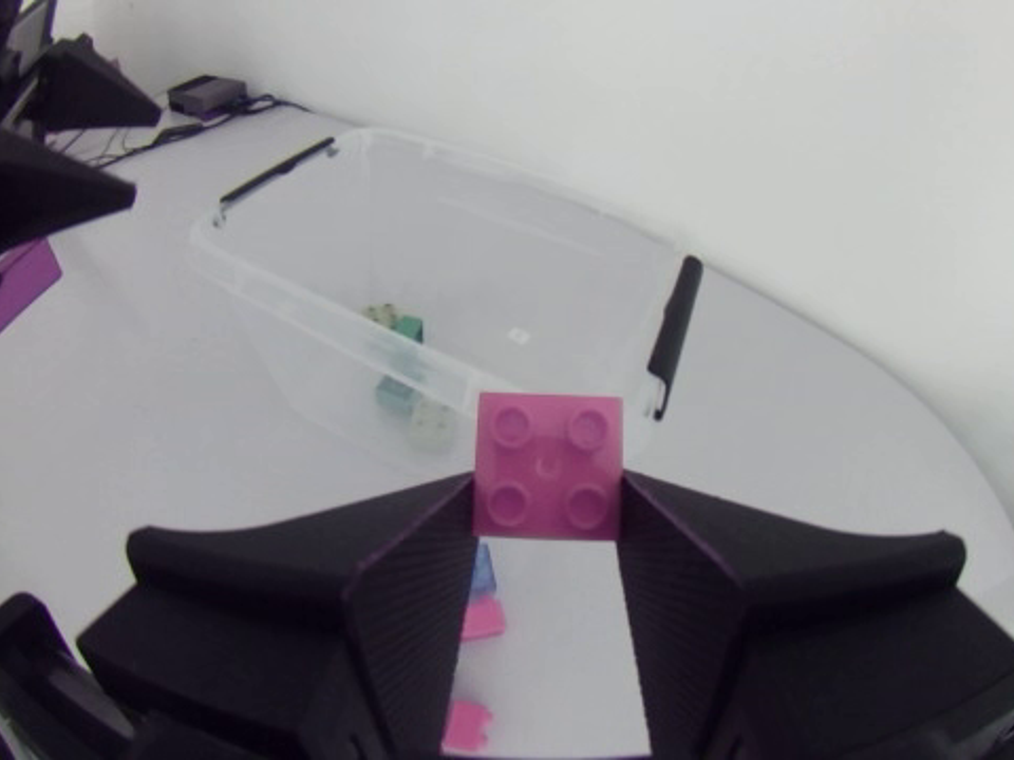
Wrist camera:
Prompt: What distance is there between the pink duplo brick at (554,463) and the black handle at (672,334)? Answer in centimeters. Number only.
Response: 14.0

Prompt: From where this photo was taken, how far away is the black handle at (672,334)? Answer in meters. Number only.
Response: 0.223

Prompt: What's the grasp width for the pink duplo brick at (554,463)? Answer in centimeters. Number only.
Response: 3.1

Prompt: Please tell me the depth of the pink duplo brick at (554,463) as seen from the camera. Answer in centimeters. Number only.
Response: 9.9

